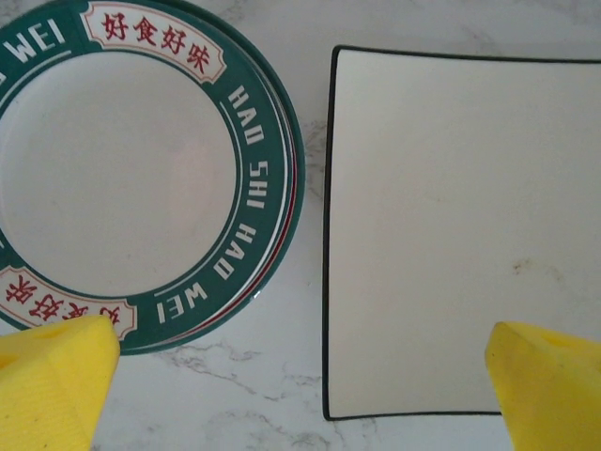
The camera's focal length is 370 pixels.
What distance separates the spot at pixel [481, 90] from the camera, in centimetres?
approx. 23.2 centimetres

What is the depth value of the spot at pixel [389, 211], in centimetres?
approx. 23.0 centimetres

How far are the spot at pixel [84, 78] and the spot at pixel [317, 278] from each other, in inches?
approx. 6.8 inches

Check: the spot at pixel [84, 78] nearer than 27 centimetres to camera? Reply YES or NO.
YES

